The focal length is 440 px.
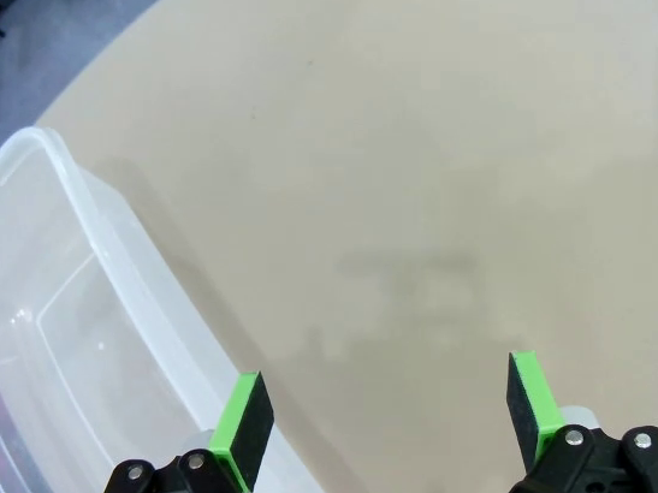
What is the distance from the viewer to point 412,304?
0.872 ft

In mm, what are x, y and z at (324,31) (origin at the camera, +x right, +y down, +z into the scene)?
(-4, -161, 302)

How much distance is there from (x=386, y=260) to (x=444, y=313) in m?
0.050

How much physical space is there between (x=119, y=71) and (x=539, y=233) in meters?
0.334

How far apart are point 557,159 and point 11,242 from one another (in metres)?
0.403

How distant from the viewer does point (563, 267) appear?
27.2 cm

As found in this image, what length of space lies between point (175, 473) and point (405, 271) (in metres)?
0.199

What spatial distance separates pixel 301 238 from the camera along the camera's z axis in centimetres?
27.3

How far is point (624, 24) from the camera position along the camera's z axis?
0.292 metres

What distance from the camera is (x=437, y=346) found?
261mm

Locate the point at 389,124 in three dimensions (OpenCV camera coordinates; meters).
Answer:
(0.041, -0.083, 0.288)

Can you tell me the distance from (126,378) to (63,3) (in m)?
1.761

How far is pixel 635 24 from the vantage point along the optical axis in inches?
11.43

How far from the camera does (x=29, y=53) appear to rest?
4.186ft

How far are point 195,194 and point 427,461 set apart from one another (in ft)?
0.749

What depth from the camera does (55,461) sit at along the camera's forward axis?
0.835 ft

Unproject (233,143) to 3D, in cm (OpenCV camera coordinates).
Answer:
(-6.4, -6.9, 28.4)

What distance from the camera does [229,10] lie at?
1.005 ft
